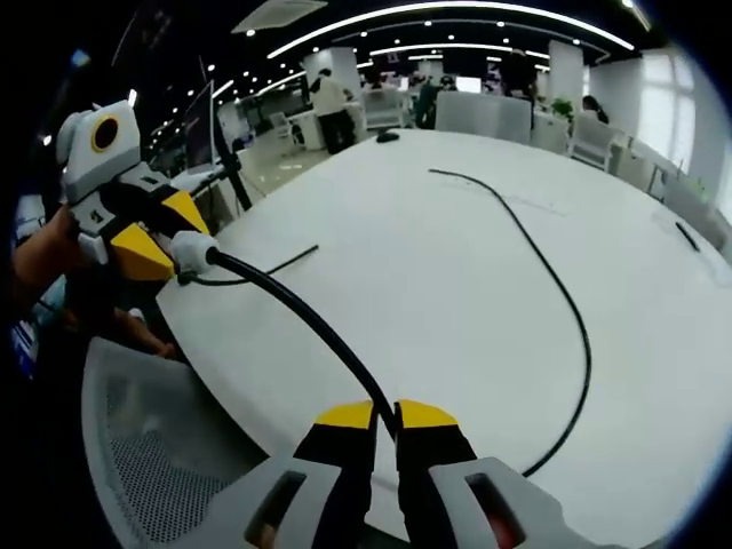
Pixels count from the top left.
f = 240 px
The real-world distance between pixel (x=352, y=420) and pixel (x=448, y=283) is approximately 25.1 centimeters.
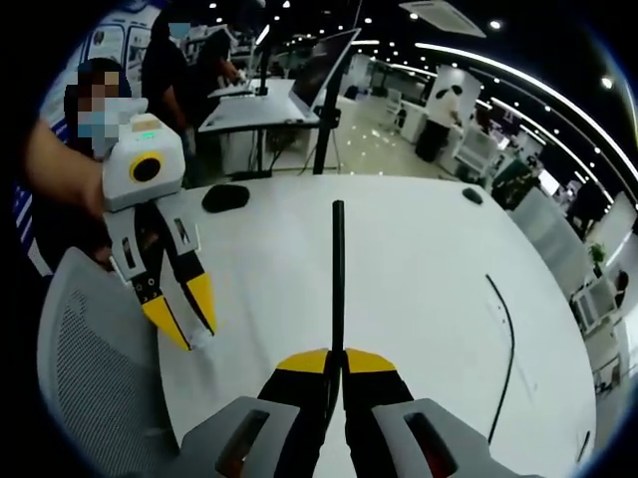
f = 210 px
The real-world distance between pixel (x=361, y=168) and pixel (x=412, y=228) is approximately 208.5 centimeters.
